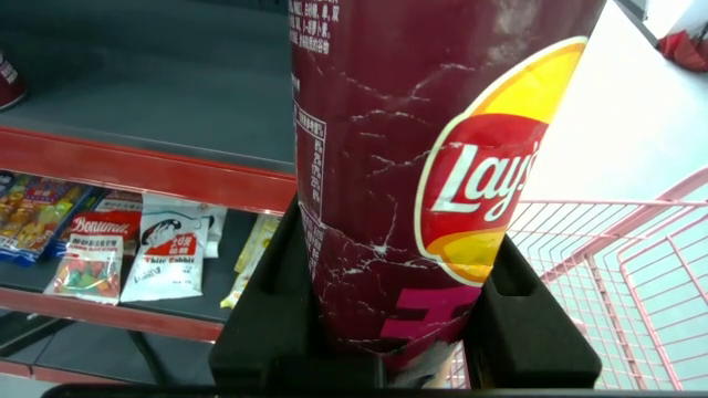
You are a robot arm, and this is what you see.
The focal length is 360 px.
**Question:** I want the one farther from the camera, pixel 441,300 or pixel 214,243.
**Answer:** pixel 214,243

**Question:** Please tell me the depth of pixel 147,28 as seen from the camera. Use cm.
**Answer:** roughly 44.6 centimeters

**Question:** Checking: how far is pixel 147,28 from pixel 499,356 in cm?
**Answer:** roughly 52.6 centimeters

